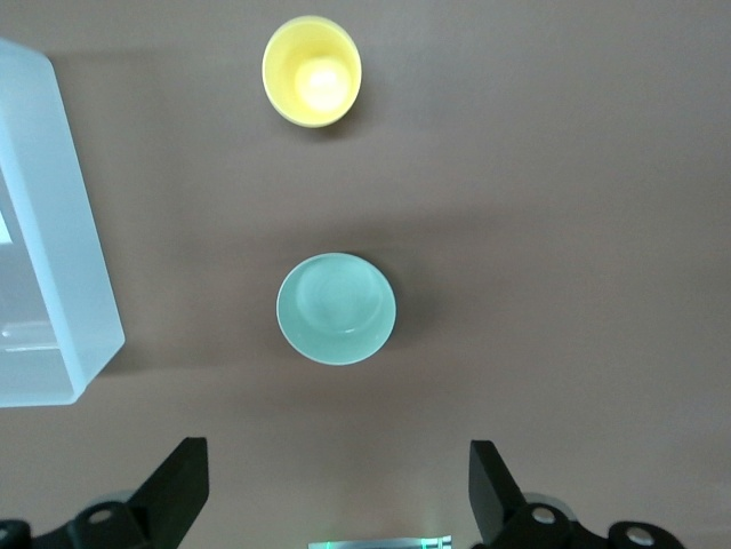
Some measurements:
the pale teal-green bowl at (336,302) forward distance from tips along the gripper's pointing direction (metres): 0.339
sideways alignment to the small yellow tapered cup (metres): 0.043 left
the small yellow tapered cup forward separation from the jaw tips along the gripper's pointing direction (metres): 0.263
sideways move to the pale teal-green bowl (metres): 0.027 left
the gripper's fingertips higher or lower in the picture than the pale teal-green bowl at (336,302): lower
